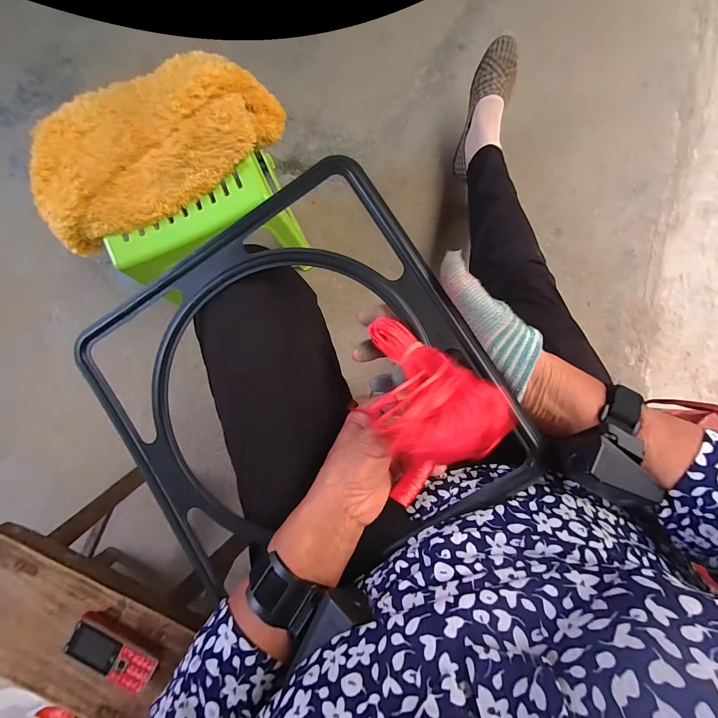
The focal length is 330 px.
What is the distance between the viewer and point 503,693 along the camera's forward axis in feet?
0.51

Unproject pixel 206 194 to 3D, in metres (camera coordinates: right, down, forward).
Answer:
(-0.248, -0.268, 0.533)

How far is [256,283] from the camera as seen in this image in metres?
0.32

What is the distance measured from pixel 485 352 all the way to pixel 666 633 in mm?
183

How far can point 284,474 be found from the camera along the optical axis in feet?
1.01

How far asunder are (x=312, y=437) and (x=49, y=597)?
1.825ft

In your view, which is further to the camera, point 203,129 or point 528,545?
point 203,129

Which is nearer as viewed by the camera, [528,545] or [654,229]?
[528,545]

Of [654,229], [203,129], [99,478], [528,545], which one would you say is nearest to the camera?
[528,545]

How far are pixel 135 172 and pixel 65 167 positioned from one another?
9.5 centimetres

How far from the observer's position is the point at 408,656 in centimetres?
17.8

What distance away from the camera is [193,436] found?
51.7 centimetres

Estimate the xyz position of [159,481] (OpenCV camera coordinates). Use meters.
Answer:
(-0.194, 0.119, 0.318)

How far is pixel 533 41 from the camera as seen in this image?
0.82 meters

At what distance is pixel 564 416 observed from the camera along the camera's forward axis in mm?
274

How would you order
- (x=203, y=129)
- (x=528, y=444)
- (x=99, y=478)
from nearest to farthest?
(x=528, y=444) → (x=203, y=129) → (x=99, y=478)

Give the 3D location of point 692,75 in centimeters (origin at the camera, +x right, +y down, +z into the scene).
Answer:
(78.8, -66.8, 77.2)

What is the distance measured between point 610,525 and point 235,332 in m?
0.36

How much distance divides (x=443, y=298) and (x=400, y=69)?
2.749 feet

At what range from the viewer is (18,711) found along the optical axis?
0.57m

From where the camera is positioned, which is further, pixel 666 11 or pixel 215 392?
pixel 666 11

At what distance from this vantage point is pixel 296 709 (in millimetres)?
176

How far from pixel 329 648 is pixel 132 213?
61.6 centimetres
